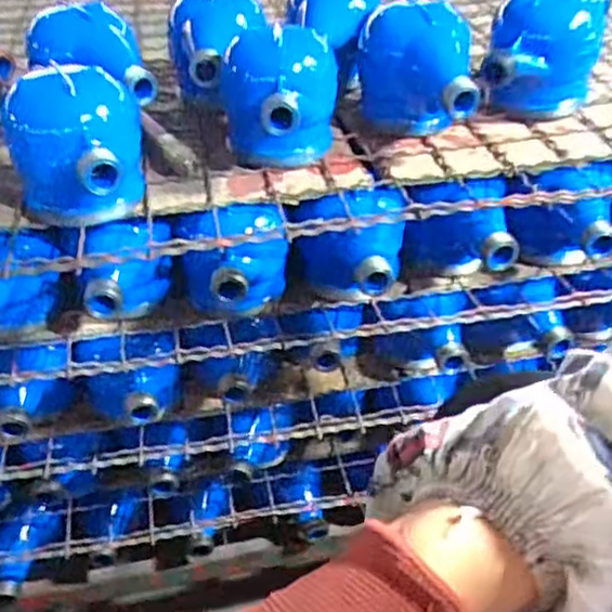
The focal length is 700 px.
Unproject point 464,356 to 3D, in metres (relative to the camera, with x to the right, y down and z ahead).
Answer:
(0.124, 0.041, 0.556)

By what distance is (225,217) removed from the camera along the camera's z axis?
1.587 ft

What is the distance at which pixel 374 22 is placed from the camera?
546 mm

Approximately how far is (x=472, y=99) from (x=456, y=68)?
3.7 cm

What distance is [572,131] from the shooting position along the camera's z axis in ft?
1.834

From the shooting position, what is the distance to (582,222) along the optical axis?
0.537 meters

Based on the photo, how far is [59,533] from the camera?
0.616 m

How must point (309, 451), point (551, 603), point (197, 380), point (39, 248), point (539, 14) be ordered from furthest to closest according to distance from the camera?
point (309, 451), point (197, 380), point (539, 14), point (39, 248), point (551, 603)

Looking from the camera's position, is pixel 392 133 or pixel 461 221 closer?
pixel 461 221

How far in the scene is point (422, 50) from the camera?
1.695 feet

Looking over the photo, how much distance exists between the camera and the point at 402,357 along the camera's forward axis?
2.055 feet

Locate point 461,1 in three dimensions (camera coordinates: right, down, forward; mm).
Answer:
(185, -362, 878)

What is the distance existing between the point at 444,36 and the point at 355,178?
118 millimetres

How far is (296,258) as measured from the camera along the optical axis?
54.5 centimetres

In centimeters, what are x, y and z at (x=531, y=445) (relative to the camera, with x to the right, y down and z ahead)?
(7.1, 4.4, 22.1)

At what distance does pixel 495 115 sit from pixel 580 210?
0.107 metres

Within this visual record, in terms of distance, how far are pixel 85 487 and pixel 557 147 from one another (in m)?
0.483

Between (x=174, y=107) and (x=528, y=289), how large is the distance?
336mm

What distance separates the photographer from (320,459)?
0.673 meters

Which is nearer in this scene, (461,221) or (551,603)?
(551,603)

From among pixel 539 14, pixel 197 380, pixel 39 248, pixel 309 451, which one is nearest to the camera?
pixel 39 248

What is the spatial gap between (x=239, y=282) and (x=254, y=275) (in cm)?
4.2
